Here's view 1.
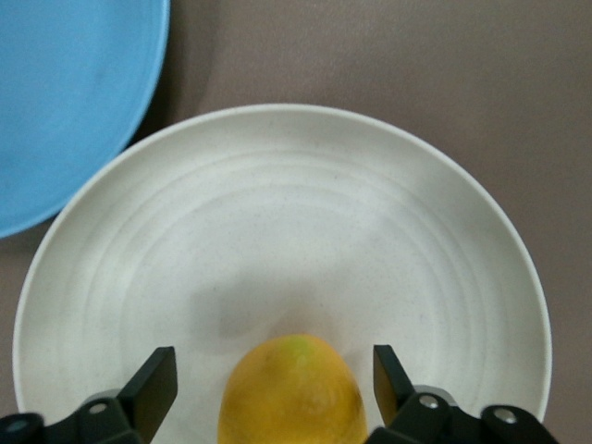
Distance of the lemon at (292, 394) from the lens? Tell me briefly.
I'd say 12.7 cm.

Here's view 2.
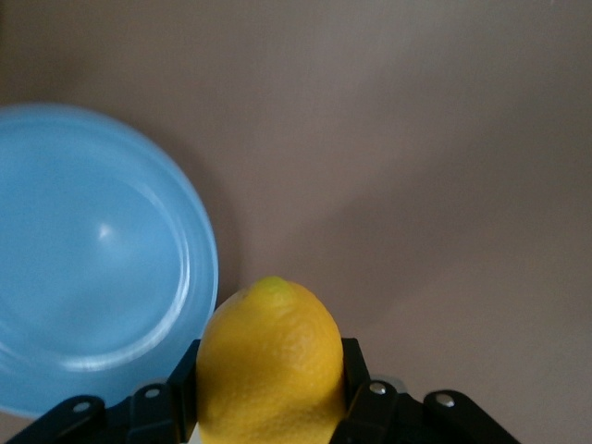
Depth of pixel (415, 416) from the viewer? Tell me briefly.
Pixel (415, 416) sits about 10.6 cm away.

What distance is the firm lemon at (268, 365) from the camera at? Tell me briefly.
Close to 11.3 cm.

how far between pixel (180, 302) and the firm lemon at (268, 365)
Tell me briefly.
I'd say 13.9 cm.

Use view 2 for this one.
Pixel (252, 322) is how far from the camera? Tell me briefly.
It's 12.0 cm away.

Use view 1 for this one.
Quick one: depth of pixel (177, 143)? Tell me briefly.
It's roughly 13.7 cm from the lens.

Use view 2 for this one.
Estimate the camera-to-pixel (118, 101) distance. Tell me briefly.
23.0 cm.

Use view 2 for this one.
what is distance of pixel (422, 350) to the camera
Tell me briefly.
I'd estimate 27.2 cm.

